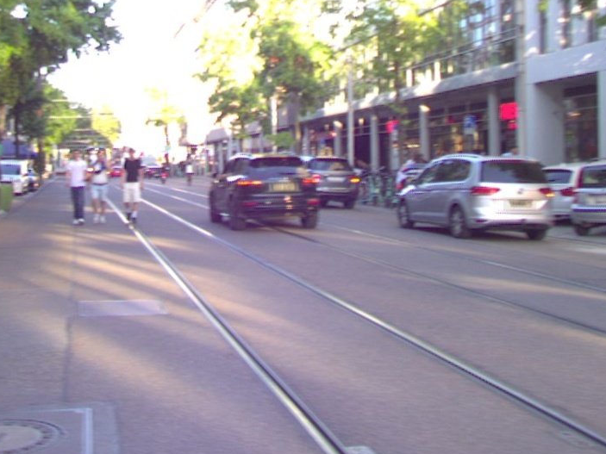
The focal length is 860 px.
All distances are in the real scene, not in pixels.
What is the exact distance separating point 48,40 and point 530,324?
32486mm

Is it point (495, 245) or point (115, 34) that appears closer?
point (495, 245)

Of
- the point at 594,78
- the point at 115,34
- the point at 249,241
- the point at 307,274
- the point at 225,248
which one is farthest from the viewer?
the point at 115,34

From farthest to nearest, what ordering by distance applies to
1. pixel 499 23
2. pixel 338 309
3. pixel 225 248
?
pixel 499 23, pixel 225 248, pixel 338 309

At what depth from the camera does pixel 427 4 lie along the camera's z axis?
29.5 metres

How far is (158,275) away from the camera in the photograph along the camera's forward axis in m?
12.2

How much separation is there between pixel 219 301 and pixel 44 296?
2149 mm

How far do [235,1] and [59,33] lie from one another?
9942 mm

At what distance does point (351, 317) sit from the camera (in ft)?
29.4

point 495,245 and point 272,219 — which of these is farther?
point 272,219

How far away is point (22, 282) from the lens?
11543 millimetres

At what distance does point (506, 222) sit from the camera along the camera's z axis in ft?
54.0

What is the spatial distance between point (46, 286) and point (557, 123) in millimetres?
21401

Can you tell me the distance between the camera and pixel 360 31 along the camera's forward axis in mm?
29038

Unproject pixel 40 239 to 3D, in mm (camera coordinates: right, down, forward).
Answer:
(-5753, 293, 18317)

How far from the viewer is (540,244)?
17.3m

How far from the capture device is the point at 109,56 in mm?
43065

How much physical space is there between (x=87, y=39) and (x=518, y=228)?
2984 cm

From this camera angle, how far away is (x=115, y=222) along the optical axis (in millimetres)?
22999

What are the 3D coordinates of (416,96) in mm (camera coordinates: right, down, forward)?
(4841, -5499, 37847)

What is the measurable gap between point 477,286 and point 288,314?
3.03 meters

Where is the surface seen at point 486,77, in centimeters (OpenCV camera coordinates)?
(649, -524, 3159)

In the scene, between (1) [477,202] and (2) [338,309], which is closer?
(2) [338,309]
